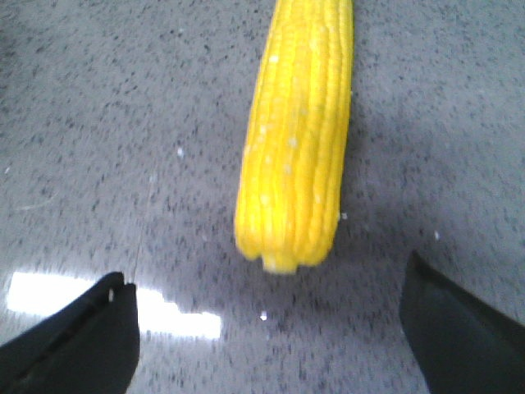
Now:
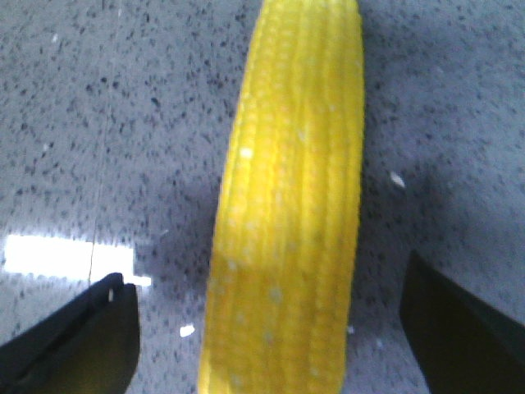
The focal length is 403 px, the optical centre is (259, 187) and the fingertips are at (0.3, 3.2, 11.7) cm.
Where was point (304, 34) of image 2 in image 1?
out of view
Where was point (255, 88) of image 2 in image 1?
[280, 21]
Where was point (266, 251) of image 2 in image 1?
[286, 116]
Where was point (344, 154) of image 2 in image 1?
[339, 61]
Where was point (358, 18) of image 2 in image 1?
out of view
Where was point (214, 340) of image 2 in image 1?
[248, 181]
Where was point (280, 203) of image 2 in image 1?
[296, 84]
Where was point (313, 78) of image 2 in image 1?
[318, 10]
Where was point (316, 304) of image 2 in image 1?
[318, 154]
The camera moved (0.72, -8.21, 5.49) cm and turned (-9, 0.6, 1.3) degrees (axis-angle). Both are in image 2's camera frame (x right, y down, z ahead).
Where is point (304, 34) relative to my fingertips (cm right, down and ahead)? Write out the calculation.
Match in image 1: out of view, so can't triangulate
Estimated depth ≈ 13.1 cm
Right of the camera = (x - centre x) * depth / focal length = (304 - 259) * 13.1 / 403 = 1.5 cm
Down from the camera = (y - centre y) * depth / focal length = (34 - 187) * 13.1 / 403 = -5.0 cm
From the fingertips = (right, down, depth) - fingertips = (1.5, -5.0, 13.1) - (0.3, 3.2, 11.7) = (1.2, -8.2, 1.4) cm
Is that point where the fingertips would close? no
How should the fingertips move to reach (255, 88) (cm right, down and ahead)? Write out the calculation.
Match in image 1: (280, 21)
Lens distortion: small
Corrected for the turn = (280, 21) rotated by (9, -0.6, -1.3) degrees = (272, -59)
Disparity in y = -59 - 88 = -147 px
Pixels from centre = -59 - 187 = -246 px
Depth = (focal length * move down - pixels from centre * move ahead) / disparity = (403 * (-8.21) - (-246) * 5.49) / (-147) = (-3308.63 - (-1350.54)) / (-147) = -1958.09 / (-147) = 13.3 cm
Right of the camera = (x - centre x) * depth / focal length = (255 - 259) * 13.3 / 403 = -0.1 cm
Down from the camera = (y - centre y) * depth / focal length = (88 - 187) * 13.3 / 403 = -3.3 cm
From the fingertips = (right, down, depth) - fingertips = (-0.1, -3.3, 13.3) - (0.3, 3.2, 11.7) = (-0.4, -6.5, 1.6) cm
Is that point where the fingertips would close? no
